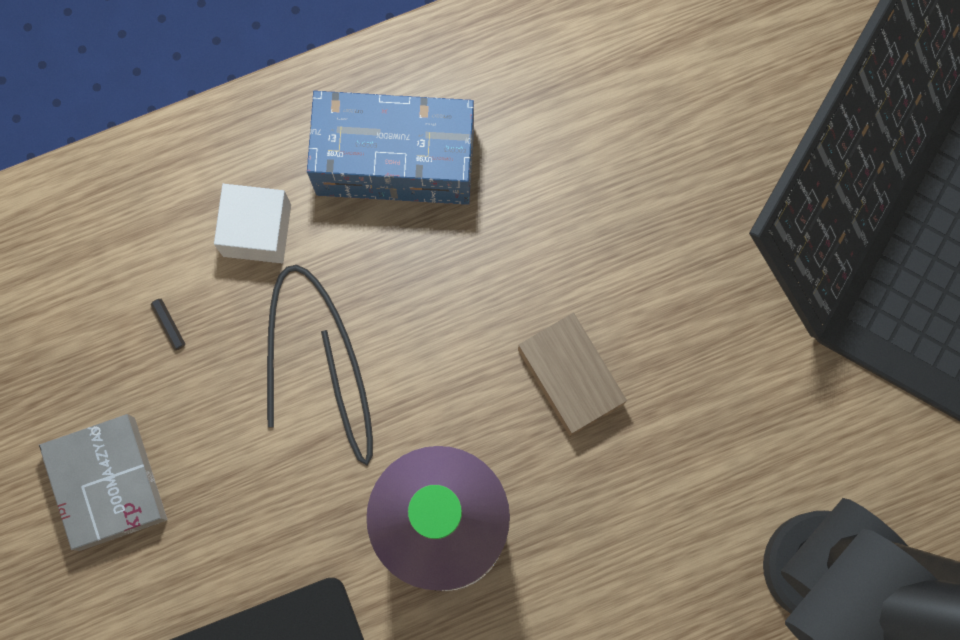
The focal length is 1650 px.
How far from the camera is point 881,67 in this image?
3.748ft

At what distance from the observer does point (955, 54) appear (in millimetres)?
1248

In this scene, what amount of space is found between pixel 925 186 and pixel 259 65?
1.20 meters

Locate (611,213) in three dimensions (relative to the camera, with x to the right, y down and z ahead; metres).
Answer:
(0.102, -0.083, 1.277)

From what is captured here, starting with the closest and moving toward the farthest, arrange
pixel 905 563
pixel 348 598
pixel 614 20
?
pixel 905 563
pixel 348 598
pixel 614 20

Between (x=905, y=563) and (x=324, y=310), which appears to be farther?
(x=324, y=310)

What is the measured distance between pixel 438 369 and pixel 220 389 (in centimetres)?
16.7

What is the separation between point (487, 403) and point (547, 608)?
0.525 feet

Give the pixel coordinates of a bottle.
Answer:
(438, 518)

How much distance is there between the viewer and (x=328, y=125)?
3.977ft

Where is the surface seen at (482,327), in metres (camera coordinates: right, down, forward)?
(0.002, 0.006, 1.262)

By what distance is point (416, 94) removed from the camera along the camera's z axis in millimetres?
1293

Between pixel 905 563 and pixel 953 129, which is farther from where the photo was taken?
pixel 953 129

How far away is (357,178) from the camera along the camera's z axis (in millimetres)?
1217

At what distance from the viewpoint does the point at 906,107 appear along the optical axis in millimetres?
1209

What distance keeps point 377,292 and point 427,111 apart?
0.15 m

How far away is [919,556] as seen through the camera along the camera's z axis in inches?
39.50

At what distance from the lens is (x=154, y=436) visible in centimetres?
124.9
